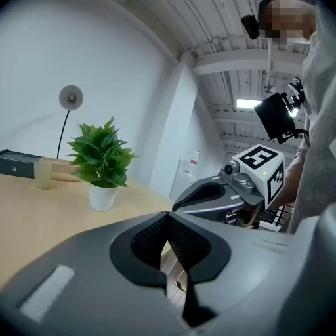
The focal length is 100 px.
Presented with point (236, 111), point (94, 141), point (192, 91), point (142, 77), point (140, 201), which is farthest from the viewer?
point (236, 111)

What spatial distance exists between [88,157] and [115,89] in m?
0.98

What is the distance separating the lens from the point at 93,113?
2.268ft

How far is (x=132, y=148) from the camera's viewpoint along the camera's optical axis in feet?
3.62

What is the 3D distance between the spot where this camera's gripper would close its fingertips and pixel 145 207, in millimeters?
344

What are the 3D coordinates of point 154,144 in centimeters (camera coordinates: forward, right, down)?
(115.6, -16.0, -27.9)

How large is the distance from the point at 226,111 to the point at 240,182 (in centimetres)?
332.5

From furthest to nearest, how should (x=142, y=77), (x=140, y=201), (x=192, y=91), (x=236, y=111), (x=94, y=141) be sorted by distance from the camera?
(x=236, y=111)
(x=192, y=91)
(x=142, y=77)
(x=140, y=201)
(x=94, y=141)

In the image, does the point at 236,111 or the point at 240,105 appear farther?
the point at 236,111

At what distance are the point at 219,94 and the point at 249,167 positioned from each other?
2.80 meters

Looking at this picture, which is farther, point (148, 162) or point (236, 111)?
point (236, 111)

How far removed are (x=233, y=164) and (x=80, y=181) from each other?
0.61 m

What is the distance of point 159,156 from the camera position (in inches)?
45.25

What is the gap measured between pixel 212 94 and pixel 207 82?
431 mm

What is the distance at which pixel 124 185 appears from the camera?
11.52 inches

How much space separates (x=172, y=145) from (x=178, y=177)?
64.6 cm

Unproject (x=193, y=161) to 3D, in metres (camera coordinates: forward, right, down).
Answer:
(1.663, 0.432, -0.106)

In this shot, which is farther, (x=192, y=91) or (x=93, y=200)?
(x=192, y=91)

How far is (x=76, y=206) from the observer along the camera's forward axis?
245 millimetres

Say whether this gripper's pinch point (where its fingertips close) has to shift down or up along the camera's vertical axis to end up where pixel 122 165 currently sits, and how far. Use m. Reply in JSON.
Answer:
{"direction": "up", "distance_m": 0.059}

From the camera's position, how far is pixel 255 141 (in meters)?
3.24

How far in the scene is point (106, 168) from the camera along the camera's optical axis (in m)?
0.28

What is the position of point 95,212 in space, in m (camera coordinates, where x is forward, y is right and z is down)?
(0.266, -0.237, 0.147)

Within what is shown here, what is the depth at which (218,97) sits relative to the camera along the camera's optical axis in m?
2.07

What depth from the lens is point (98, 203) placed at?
0.889 feet

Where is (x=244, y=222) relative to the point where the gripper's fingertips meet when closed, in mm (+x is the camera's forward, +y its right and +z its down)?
(11, 116, 35)

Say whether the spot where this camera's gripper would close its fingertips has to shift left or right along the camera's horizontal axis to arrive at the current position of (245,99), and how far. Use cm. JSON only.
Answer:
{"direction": "right", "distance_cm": 131.4}
